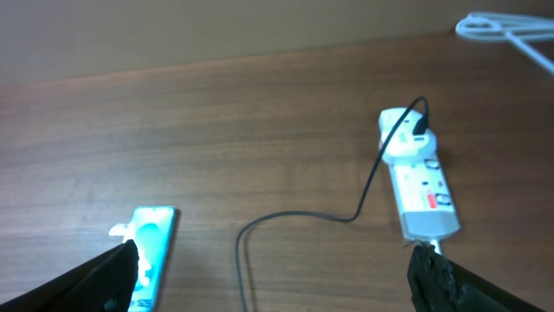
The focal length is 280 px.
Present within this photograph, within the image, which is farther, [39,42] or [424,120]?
[39,42]

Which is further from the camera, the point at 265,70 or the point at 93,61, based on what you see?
the point at 93,61

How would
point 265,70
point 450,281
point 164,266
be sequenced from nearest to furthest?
point 450,281
point 164,266
point 265,70

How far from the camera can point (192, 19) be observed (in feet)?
1.81

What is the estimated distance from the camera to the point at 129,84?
0.62m

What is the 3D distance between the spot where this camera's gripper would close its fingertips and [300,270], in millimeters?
295

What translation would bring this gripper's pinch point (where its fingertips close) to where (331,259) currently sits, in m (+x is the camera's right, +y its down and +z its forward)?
(0.076, 0.101, 0.272)

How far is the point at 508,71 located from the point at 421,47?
15.5 centimetres

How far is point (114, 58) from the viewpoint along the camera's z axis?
62.5 centimetres

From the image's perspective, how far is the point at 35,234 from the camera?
446 millimetres

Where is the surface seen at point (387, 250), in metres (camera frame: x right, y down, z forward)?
(0.147, 0.123, 0.364)

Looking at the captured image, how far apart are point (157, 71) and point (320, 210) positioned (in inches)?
19.16

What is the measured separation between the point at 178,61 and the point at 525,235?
679 mm

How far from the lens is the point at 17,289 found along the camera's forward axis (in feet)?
1.31

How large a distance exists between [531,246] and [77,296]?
464 millimetres

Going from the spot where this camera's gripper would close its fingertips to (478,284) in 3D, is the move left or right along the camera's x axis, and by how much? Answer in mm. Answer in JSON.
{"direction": "right", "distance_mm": 49}

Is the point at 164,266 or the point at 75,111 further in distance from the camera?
the point at 75,111

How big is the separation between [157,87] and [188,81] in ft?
0.23

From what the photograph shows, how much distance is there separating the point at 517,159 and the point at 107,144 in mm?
688

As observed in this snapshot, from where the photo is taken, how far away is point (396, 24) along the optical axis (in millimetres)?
567

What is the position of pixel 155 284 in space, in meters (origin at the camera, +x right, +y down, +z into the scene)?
(-0.158, 0.171, 0.370)

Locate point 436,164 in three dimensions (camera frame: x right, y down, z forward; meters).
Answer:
(0.232, 0.013, 0.399)

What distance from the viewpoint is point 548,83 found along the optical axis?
1.560 ft

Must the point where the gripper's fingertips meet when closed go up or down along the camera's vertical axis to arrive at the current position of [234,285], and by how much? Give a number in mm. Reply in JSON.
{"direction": "down", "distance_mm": 135}

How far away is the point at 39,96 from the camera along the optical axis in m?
0.65

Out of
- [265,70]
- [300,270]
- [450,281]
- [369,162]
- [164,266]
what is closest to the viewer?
[450,281]

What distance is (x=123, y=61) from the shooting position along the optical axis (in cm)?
63.2
